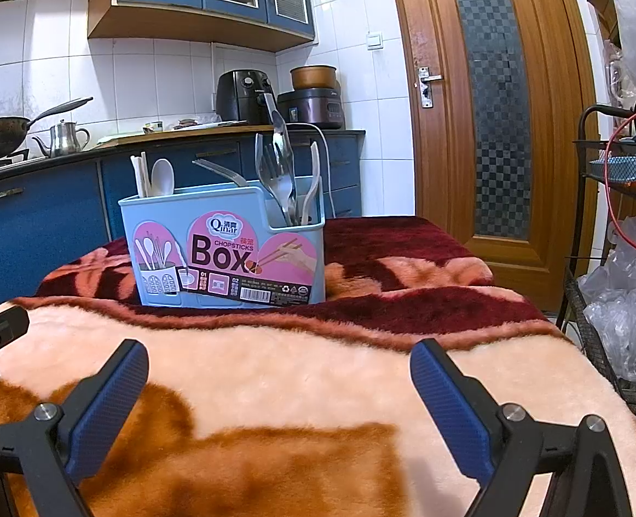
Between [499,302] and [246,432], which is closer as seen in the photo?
[246,432]

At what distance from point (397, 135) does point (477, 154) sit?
40.7 centimetres

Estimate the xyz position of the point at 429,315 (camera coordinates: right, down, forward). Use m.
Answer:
(0.090, 0.046, 0.256)

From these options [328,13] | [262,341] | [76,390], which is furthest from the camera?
[328,13]

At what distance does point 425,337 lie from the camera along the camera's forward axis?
0.230m

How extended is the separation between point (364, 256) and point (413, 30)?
128.8cm

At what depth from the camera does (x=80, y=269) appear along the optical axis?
39.5 centimetres

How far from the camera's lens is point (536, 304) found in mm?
1274

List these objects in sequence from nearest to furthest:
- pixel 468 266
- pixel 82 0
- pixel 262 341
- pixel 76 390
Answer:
pixel 76 390 → pixel 262 341 → pixel 468 266 → pixel 82 0

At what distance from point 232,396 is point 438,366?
13.1 cm

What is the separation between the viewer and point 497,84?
3.589 feet

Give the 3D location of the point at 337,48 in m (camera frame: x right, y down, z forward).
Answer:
(0.131, -1.068, 1.479)

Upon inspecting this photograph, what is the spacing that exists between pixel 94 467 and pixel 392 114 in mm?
1631

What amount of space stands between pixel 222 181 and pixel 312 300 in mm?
792

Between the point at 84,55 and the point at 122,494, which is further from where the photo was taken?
the point at 84,55

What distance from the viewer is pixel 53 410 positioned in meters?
0.057

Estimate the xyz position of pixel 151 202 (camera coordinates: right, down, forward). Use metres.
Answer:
(-0.145, -0.049, 0.266)

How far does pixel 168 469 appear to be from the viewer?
4.91 inches

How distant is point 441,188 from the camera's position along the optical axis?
4.456 feet

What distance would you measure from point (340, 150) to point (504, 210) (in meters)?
0.779

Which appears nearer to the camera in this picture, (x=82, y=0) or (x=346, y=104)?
(x=82, y=0)

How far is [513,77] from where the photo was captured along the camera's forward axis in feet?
3.442

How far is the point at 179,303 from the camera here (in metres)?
0.297
